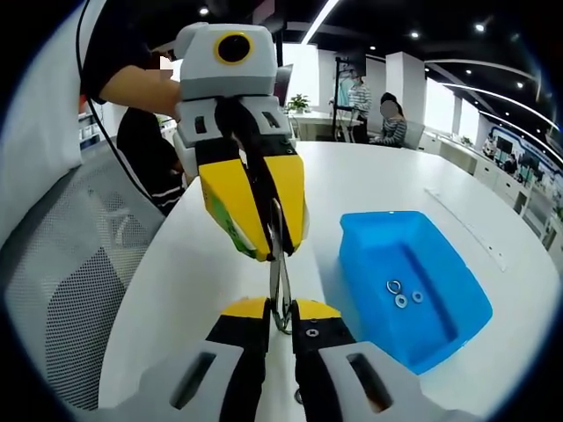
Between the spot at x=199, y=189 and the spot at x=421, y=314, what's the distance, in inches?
17.0 in.

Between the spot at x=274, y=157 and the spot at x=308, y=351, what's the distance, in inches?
3.6 in.

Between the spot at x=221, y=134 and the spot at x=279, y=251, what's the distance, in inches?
2.8 in.

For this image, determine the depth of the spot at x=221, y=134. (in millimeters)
94 mm.

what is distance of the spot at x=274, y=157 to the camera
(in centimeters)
9.3 cm.

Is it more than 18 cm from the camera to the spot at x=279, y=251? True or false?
False.

